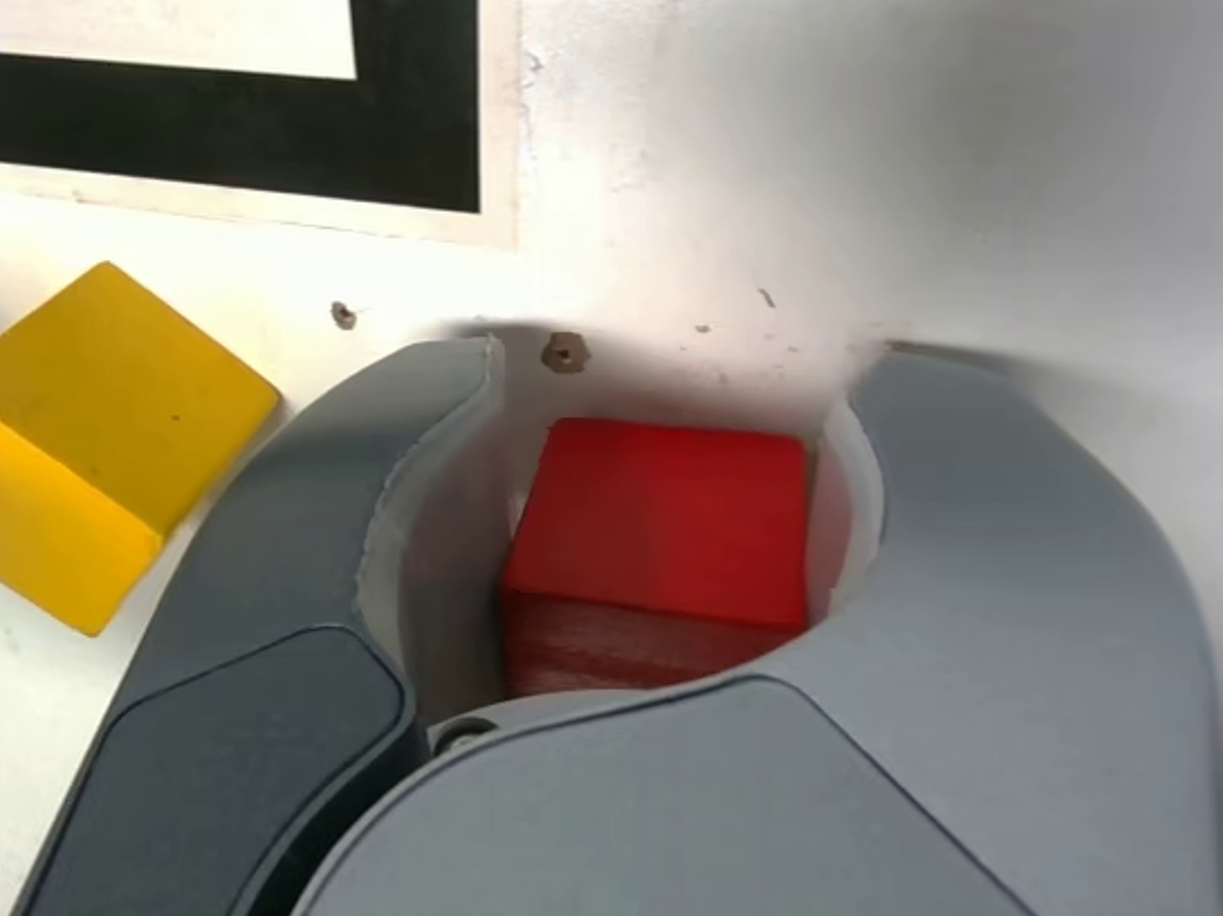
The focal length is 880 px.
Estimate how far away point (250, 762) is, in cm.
6.5
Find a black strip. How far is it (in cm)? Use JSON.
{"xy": [387, 135], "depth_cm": 12.8}
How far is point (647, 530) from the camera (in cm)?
12.2
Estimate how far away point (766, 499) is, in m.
0.125
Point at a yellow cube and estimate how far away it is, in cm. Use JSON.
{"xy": [79, 436], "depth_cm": 13.4}
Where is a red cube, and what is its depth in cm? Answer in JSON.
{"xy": [656, 555], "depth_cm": 11.8}
